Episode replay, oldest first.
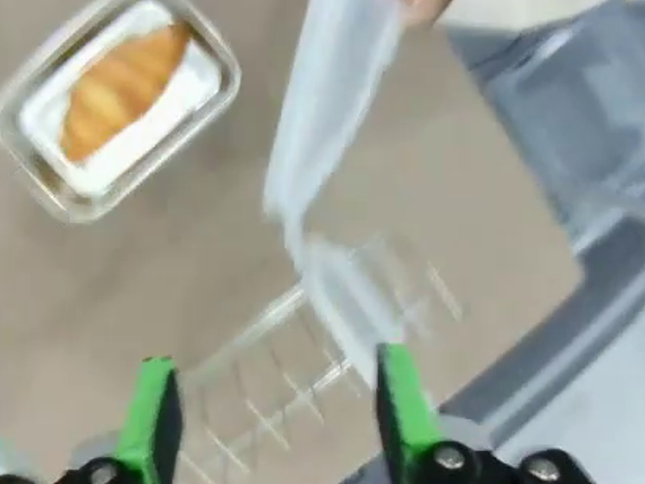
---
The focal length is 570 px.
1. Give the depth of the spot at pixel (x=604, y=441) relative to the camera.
145.4 cm
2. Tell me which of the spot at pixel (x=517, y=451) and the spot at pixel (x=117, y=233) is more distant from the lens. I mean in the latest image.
the spot at pixel (x=517, y=451)
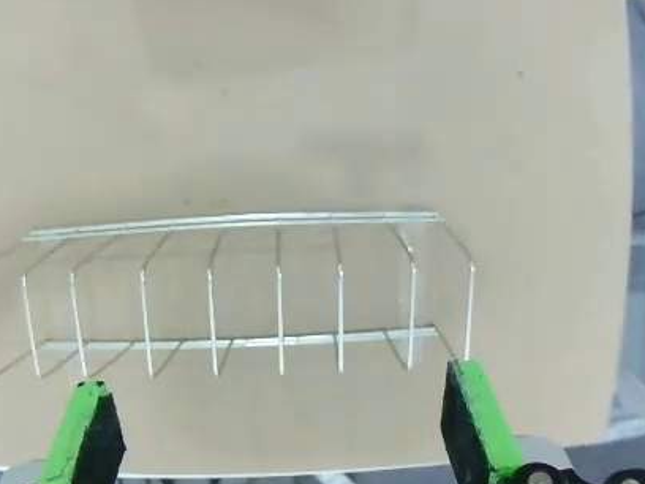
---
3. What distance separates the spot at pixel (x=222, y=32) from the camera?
37.3 cm
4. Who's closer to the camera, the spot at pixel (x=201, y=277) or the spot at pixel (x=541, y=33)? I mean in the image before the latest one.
the spot at pixel (x=201, y=277)
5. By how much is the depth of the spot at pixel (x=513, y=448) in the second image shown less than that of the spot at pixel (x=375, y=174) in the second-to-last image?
42.9 cm
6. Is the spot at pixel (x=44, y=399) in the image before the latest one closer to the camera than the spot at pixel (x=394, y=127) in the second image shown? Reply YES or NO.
NO
